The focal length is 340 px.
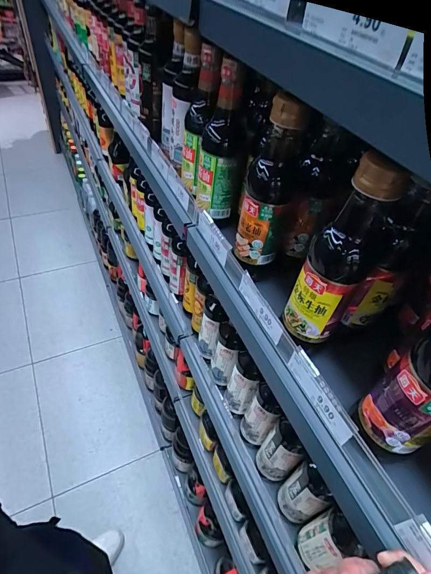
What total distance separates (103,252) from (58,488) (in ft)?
3.665

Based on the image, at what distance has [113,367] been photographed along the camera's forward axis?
67.33 inches

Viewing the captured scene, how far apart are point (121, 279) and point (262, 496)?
1297 mm

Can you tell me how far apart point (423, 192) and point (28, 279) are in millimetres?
2108

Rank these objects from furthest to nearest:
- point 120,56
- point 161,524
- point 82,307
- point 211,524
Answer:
point 82,307 > point 161,524 > point 211,524 > point 120,56

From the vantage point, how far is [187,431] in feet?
3.282

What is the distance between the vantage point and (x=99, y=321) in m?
1.856

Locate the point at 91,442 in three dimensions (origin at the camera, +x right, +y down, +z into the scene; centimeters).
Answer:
(-52.0, 65.3, 143.8)

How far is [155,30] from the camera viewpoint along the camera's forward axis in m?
0.682

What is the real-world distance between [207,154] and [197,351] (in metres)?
0.432

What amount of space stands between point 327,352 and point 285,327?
71 millimetres

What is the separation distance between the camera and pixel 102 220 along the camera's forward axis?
1.893 m

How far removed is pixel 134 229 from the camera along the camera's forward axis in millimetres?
1076

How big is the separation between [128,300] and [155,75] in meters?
1.074

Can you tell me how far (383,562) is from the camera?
27.3 cm

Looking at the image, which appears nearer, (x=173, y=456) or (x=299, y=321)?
(x=299, y=321)

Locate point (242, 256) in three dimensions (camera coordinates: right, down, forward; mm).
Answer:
(37, -42, 475)

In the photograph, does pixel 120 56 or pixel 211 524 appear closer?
pixel 120 56

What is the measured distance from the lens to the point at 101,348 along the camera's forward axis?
1.760 metres

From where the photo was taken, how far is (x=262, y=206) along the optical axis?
1.352 feet

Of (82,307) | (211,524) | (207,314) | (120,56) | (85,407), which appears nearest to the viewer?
(207,314)

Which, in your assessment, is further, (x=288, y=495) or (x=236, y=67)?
(x=288, y=495)

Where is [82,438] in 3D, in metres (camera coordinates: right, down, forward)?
(-0.563, 0.640, 1.451)
